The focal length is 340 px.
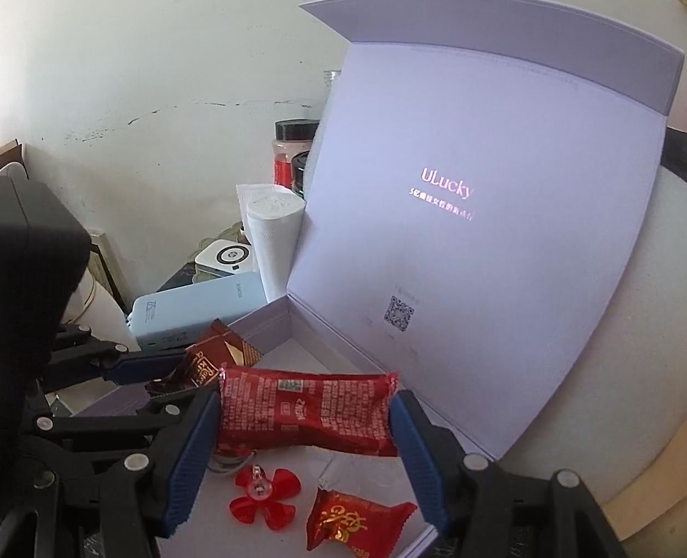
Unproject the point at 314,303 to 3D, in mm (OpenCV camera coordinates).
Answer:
(-24, 20, 277)

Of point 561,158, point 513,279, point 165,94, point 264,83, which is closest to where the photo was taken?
point 561,158

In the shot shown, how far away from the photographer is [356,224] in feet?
0.777

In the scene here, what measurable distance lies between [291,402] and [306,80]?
381mm

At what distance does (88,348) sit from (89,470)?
8.8cm

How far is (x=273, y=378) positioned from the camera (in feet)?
0.389

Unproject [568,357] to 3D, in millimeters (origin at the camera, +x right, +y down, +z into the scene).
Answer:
(121, 38, 148)

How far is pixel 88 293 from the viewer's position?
19.3 centimetres

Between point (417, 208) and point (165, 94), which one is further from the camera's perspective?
point (165, 94)

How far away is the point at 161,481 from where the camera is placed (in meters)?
0.058

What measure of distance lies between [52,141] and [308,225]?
32.06 inches

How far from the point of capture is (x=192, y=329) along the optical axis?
1.012 feet

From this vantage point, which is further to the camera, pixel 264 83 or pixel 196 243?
pixel 196 243

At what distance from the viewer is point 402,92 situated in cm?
19.6

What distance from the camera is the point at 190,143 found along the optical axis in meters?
0.468

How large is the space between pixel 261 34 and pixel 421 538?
52.3cm

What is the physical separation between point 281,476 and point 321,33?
1.458ft

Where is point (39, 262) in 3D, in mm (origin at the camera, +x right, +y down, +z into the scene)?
(-59, -5, 47)

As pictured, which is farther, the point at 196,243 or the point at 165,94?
the point at 196,243

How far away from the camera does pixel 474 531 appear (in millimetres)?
50

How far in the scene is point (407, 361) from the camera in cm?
22.1

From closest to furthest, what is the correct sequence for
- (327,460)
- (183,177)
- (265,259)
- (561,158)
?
(561,158)
(327,460)
(265,259)
(183,177)

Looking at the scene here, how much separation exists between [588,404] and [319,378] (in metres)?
0.159
